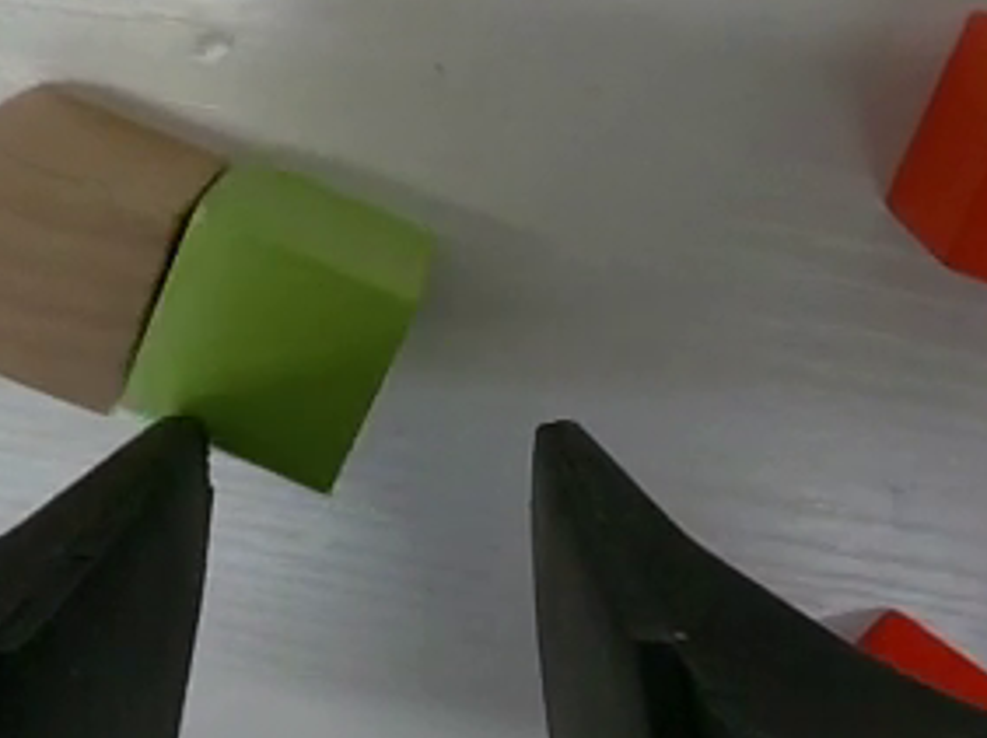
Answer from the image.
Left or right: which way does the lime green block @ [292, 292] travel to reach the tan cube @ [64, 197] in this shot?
left
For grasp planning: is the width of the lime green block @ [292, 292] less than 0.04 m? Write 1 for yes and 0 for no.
1
